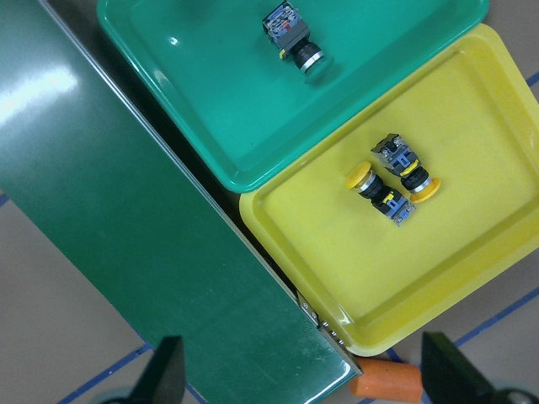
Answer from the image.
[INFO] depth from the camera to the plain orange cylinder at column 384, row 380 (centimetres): 48.0
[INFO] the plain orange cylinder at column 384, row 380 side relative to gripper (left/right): right
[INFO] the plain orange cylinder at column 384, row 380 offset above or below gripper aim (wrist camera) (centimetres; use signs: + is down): 19.2
